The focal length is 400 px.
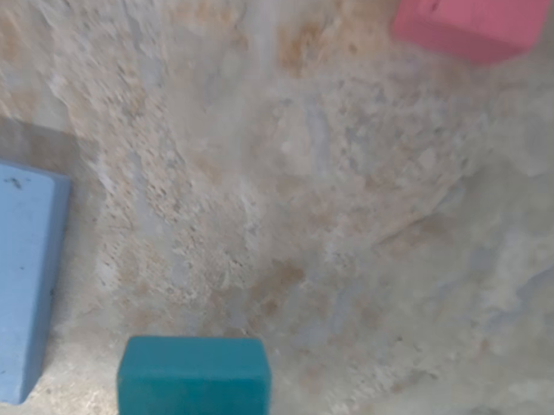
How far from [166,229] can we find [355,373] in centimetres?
7.0

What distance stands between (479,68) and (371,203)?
41mm

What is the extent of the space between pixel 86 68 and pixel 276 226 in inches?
2.50

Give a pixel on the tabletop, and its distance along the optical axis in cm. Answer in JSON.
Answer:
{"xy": [455, 341], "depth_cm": 12.9}

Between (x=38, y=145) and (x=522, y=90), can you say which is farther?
(x=522, y=90)

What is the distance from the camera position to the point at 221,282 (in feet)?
0.37

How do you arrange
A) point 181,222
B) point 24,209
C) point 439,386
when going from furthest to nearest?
point 439,386, point 181,222, point 24,209

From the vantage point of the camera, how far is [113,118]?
0.10m

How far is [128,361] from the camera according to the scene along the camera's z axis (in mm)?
70

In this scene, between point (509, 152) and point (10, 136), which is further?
point (509, 152)

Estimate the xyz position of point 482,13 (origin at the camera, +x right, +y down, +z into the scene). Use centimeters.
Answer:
(4.4, -3.9, 10.7)

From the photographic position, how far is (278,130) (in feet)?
0.37

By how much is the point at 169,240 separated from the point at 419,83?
0.08 m

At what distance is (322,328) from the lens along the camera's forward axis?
0.12 meters

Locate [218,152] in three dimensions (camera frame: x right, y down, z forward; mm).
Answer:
(-17, -13, 110)

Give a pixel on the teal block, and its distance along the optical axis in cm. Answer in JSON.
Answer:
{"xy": [194, 402], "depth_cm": 7.0}

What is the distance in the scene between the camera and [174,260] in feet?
0.36

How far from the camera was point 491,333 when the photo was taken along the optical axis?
0.13 meters

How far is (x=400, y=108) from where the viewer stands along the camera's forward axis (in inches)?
4.69
